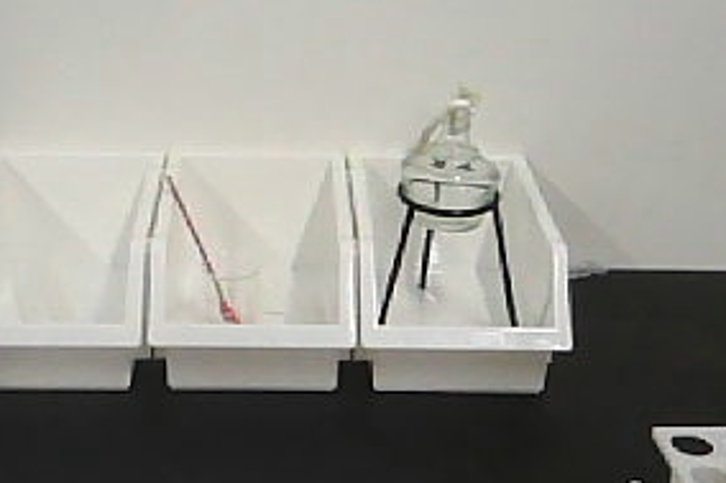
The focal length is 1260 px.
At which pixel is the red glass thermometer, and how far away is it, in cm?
(223, 302), 104.1 cm
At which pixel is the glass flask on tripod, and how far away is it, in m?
(451, 182), 1.005 m
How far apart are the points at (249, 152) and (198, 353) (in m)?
0.233
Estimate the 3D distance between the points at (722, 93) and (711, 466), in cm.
45.2
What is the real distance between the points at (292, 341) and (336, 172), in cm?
21.4
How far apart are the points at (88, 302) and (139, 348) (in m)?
0.168
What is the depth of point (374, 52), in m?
1.063
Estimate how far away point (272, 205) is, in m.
1.113
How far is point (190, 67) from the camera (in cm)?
107.6
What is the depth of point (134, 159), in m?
1.101
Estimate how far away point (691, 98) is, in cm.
108.2
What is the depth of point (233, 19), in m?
1.057
